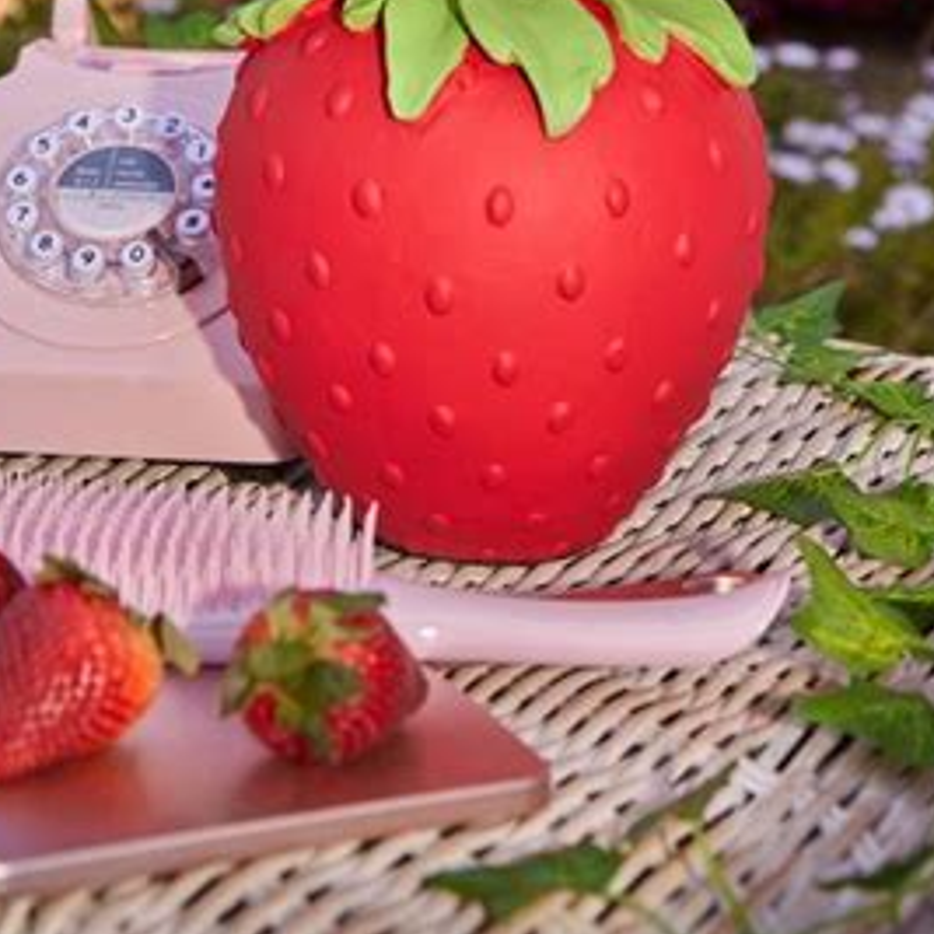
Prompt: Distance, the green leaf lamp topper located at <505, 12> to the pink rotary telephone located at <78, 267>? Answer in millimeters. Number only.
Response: 212

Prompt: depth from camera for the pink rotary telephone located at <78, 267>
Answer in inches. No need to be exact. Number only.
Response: 58

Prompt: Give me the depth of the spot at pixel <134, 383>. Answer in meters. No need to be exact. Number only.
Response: 1.44

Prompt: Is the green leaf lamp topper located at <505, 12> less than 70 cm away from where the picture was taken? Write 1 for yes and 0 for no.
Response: 0

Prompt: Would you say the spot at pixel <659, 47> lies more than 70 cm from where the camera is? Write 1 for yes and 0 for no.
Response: 1

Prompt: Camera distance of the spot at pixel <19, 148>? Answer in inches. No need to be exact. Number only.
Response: 60

